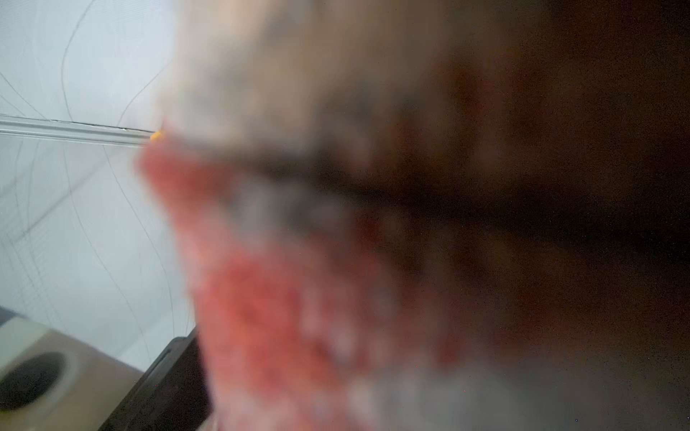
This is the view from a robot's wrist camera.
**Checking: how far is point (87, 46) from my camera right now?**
approx. 454 mm

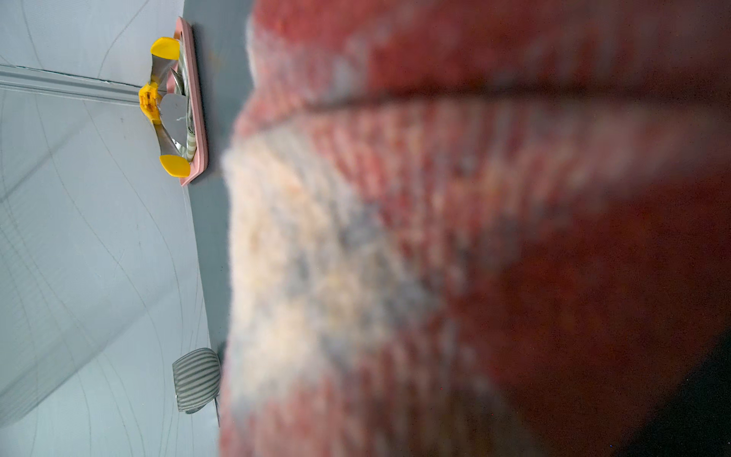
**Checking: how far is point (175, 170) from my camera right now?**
approx. 480 mm

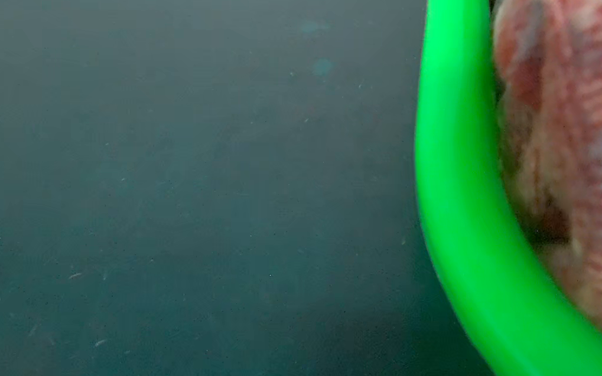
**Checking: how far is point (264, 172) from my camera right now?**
approx. 221 mm

